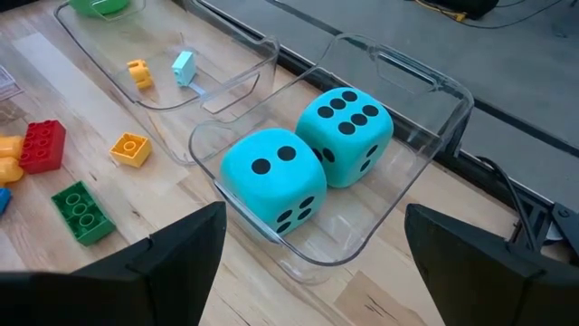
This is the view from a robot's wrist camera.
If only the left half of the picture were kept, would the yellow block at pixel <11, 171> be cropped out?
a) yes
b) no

b) no

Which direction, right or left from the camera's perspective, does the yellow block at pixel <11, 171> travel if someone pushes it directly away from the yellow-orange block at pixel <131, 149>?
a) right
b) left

b) left

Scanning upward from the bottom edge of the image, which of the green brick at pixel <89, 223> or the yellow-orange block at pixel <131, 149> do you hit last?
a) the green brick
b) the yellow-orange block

b) the yellow-orange block

